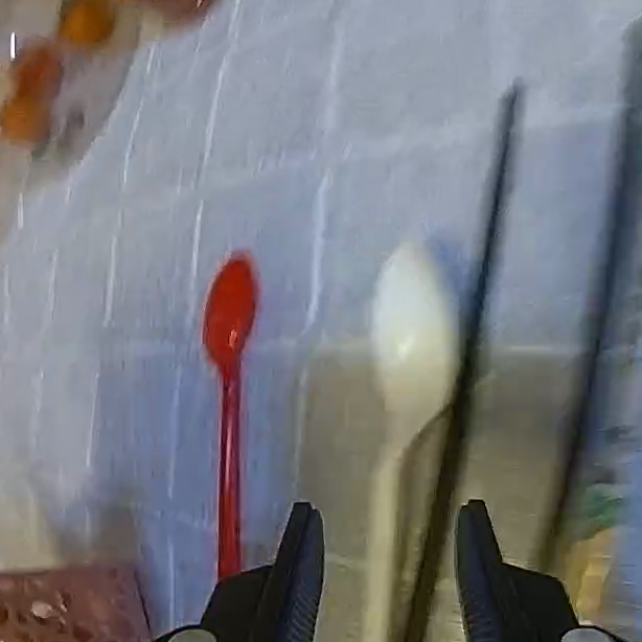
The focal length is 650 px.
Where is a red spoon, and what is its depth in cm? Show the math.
Position in the image: (230, 310)
Endpoints: (217, 524), (233, 255)
Apparent size = √((233 - 217)² + (524 - 255)²) = 269 px
Physical size ≈ 10.7 cm
Depth = focal length × physical size / apparent size = 650 × 10.7 / 269 = 25.9 cm
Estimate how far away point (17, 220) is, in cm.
38.9
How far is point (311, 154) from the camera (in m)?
0.233
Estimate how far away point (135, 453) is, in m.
0.278
